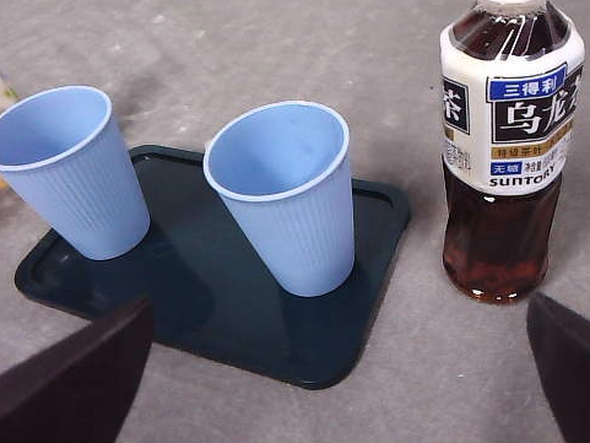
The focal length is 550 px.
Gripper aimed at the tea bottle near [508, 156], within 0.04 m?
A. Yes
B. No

B

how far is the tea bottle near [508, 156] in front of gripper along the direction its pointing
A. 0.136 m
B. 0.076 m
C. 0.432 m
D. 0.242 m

A

